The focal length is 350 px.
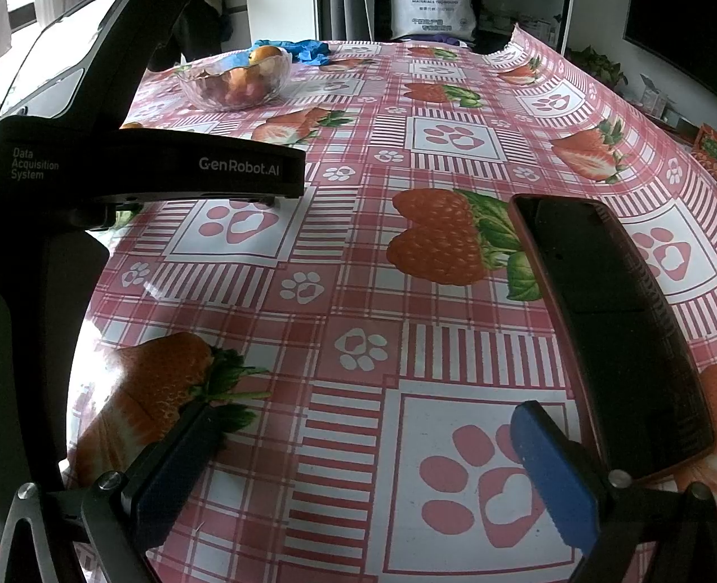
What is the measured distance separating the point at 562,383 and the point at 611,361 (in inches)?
0.93

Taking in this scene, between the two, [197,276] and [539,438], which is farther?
[197,276]

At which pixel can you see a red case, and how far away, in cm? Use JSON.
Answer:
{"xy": [614, 329], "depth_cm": 11.9}

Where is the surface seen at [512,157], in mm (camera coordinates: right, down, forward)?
(115, -102, 229)

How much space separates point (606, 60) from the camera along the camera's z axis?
120.4 centimetres

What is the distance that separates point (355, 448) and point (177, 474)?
0.186 feet

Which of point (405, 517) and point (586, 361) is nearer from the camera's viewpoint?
point (405, 517)

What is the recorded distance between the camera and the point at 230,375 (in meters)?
0.12

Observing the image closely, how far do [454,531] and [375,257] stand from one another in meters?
0.12

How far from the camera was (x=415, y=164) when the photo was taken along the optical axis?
21.7 cm

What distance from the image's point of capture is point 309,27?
3.295 ft

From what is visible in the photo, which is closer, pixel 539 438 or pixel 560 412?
pixel 539 438

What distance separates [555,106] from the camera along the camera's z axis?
0.964ft

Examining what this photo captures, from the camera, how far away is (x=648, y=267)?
5.47 inches

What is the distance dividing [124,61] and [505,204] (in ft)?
0.65

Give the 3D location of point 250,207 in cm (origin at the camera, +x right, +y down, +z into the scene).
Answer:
(-6.2, -4.8, 18.7)

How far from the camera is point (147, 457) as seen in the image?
0.07 m

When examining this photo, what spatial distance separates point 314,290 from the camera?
0.483 ft
